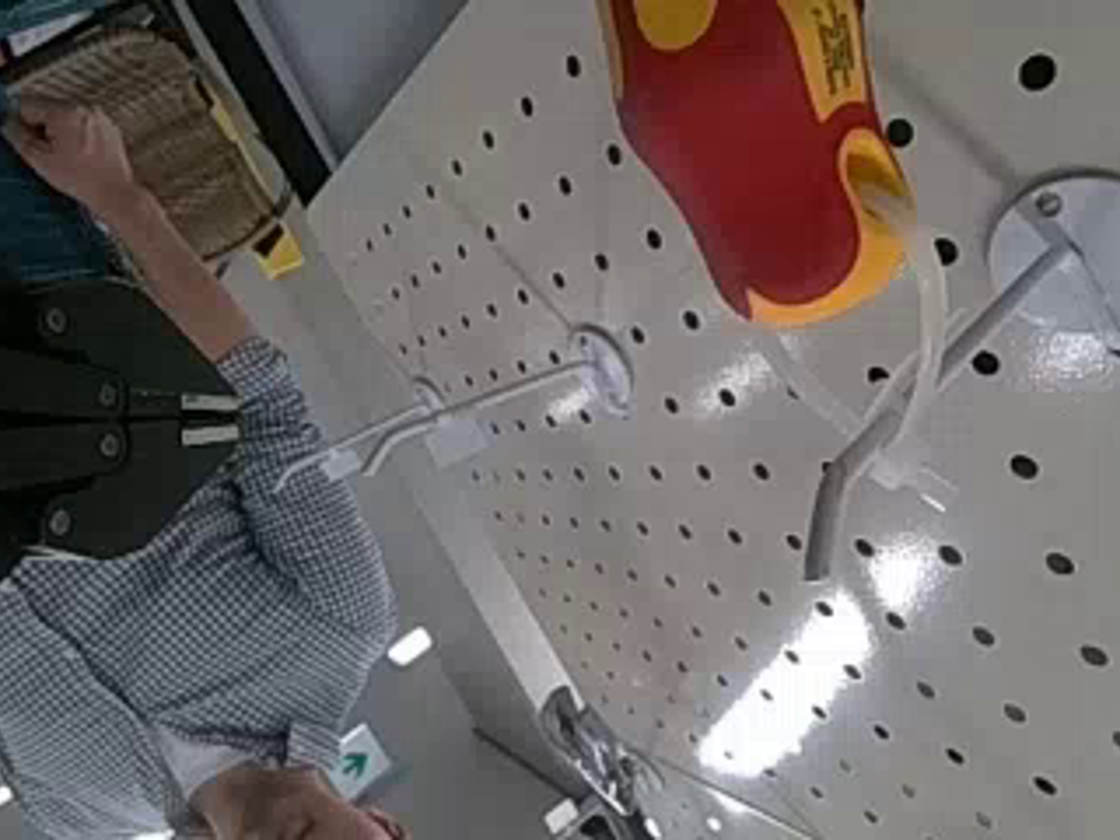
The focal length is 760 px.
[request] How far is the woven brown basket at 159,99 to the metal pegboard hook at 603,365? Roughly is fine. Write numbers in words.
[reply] One hundred eighty-one centimetres
